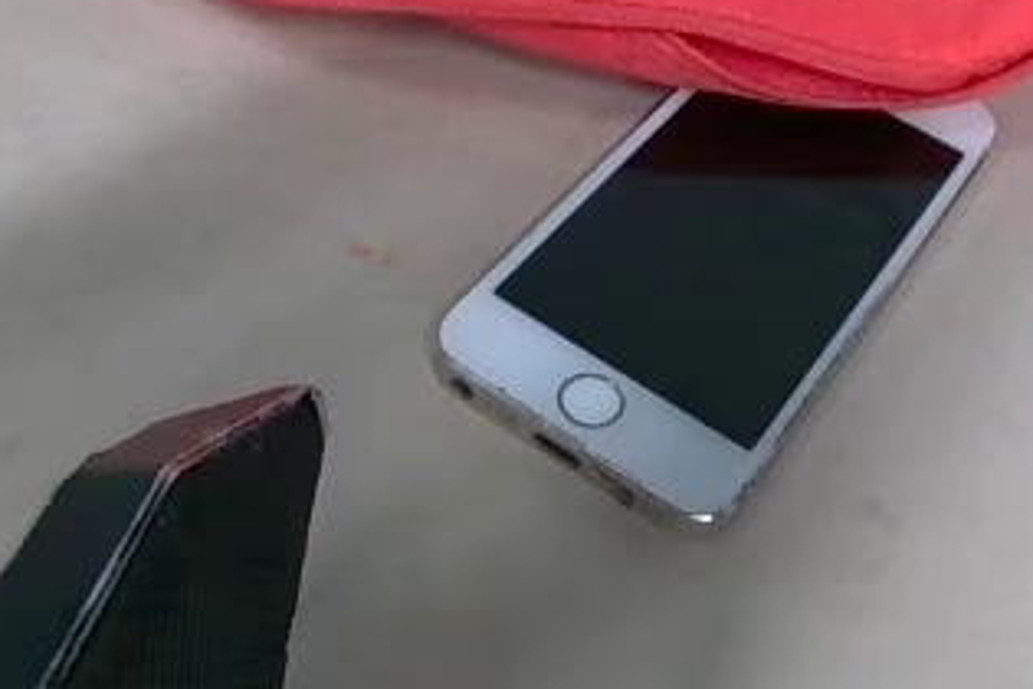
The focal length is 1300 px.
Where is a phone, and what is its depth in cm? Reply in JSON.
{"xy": [657, 336], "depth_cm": 20.9}
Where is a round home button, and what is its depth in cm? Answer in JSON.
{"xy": [591, 401], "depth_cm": 19.9}
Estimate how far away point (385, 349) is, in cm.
20.5
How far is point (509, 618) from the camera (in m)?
0.179
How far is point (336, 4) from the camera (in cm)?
23.1
